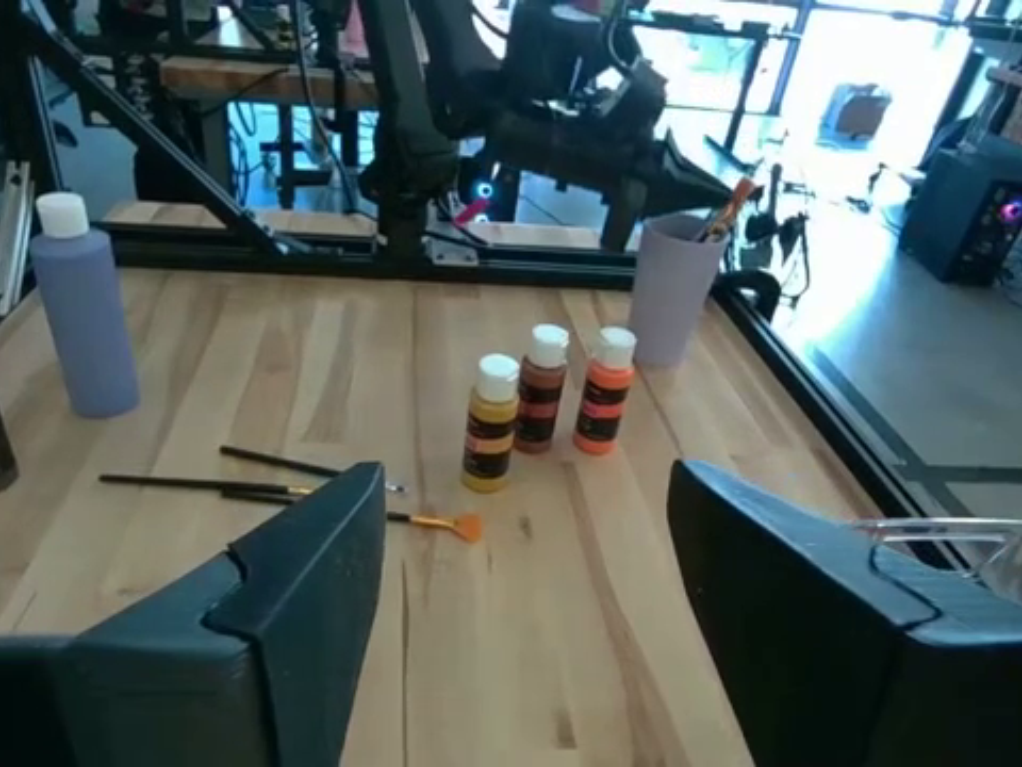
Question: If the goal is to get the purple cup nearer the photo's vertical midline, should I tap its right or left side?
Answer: right

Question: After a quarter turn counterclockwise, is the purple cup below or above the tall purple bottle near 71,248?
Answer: above

